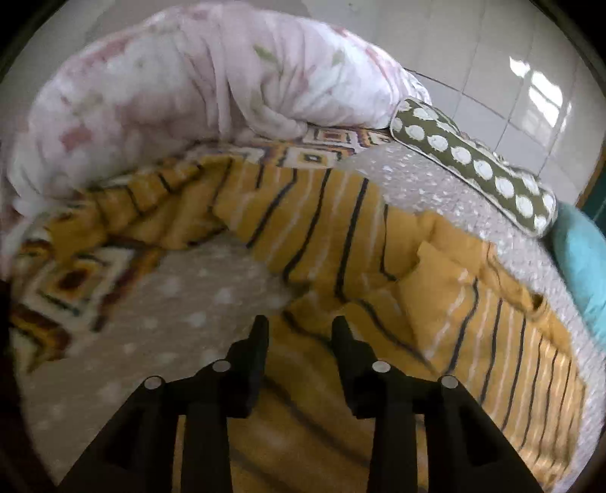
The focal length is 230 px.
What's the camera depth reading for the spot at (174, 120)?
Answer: 25 cm
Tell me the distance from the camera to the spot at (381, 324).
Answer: 15 cm
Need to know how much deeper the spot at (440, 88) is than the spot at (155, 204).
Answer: 100 cm
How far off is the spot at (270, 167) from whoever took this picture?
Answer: 26 cm
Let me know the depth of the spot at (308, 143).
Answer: 37 cm
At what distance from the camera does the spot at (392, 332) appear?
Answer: 15 cm
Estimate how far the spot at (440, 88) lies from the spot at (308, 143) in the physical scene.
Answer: 181 cm
